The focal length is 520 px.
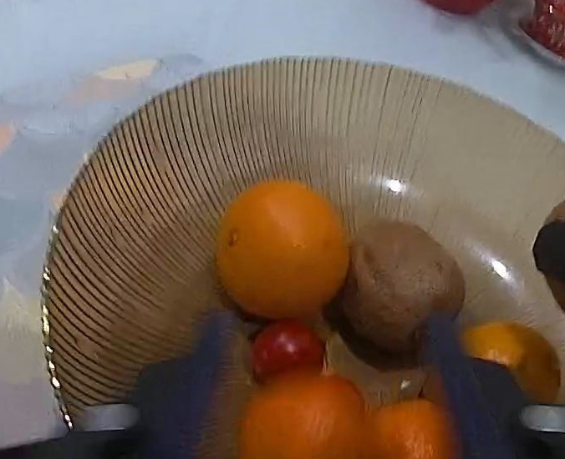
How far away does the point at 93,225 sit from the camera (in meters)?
0.18

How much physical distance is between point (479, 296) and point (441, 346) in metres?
0.17

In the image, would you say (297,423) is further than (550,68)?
No

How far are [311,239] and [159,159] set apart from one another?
74mm

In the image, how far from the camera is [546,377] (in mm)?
176

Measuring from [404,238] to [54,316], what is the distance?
5.70 inches

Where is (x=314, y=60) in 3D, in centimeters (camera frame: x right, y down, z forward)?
(1.6, -8.8, 25.8)

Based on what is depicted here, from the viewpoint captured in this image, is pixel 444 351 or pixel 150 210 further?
pixel 150 210

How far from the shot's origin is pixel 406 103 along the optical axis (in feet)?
0.89

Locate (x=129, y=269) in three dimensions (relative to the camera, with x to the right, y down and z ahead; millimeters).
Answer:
(-60, 16, 198)

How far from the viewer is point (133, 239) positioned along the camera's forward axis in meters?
0.20

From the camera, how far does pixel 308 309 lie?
8.19 inches

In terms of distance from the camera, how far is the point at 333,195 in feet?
0.89

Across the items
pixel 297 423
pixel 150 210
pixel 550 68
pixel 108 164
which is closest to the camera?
pixel 297 423

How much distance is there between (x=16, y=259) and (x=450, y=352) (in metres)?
0.20

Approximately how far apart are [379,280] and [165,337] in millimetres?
90

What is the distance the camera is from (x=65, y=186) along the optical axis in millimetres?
260

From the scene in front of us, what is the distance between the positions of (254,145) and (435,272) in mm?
107

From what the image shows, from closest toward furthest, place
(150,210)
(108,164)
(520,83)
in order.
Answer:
(108,164), (150,210), (520,83)

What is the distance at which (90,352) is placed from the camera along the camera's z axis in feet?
0.51

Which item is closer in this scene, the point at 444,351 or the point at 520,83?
the point at 444,351

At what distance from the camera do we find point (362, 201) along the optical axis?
27.4 centimetres

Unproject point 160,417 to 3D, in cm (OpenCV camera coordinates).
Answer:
(-2.0, 3.1, 8.0)
